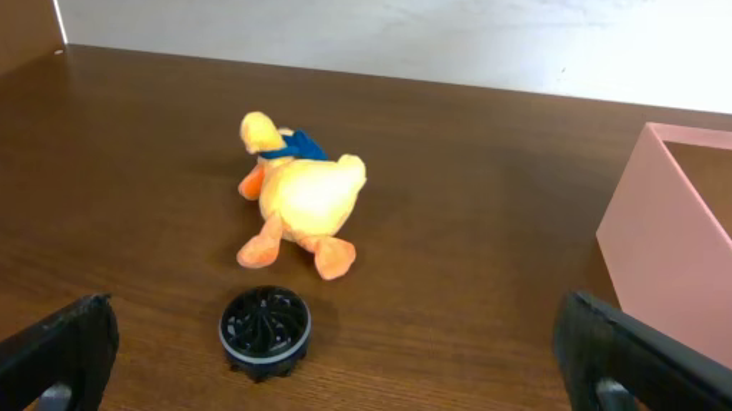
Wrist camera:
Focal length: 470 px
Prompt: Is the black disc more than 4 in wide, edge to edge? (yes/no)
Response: No

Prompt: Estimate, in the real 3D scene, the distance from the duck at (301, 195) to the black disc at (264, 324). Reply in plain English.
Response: roughly 3.6 in

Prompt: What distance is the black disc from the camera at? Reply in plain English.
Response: Its depth is about 10.2 in.

